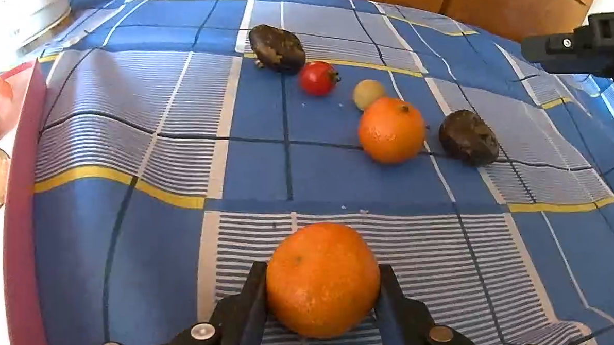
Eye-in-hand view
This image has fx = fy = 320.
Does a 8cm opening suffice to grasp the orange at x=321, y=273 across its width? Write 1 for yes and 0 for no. 1
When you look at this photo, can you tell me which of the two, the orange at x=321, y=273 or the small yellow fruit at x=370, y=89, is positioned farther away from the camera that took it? the small yellow fruit
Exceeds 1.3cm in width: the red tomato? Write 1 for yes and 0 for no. 1
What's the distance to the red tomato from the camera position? ~21.0cm
